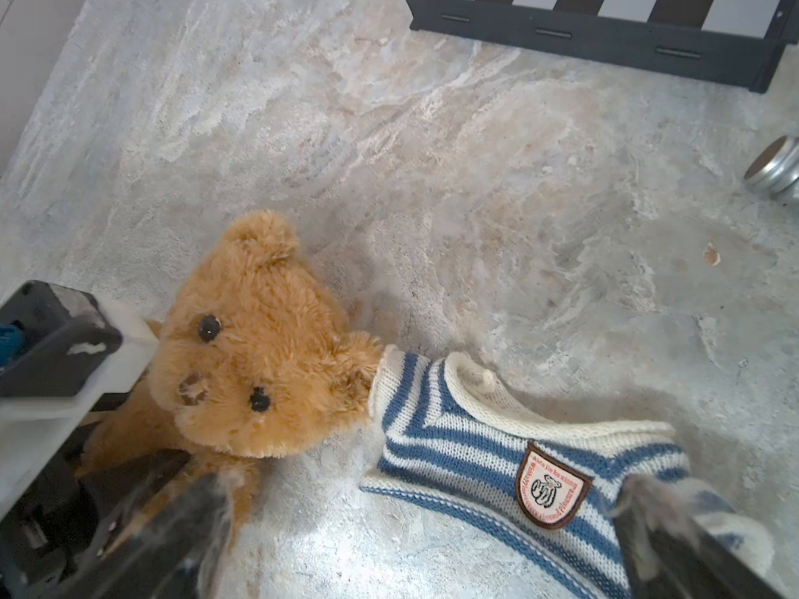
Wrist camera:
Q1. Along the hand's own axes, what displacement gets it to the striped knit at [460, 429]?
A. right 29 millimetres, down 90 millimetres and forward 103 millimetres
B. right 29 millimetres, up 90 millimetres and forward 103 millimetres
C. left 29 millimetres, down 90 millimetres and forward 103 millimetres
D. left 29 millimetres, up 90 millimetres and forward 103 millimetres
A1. A

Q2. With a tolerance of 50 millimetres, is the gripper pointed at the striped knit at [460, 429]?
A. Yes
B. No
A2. B

